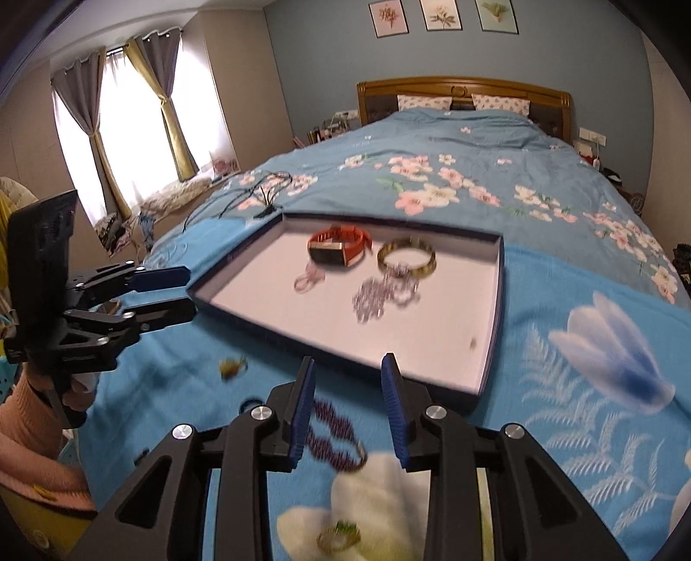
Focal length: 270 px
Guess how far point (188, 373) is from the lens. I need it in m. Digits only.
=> 0.211
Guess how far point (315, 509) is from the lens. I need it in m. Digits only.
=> 0.119
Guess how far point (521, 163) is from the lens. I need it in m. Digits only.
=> 0.776
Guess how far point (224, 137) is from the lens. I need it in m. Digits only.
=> 1.974
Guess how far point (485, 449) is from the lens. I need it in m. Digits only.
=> 0.062
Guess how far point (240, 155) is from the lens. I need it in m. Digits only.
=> 2.130
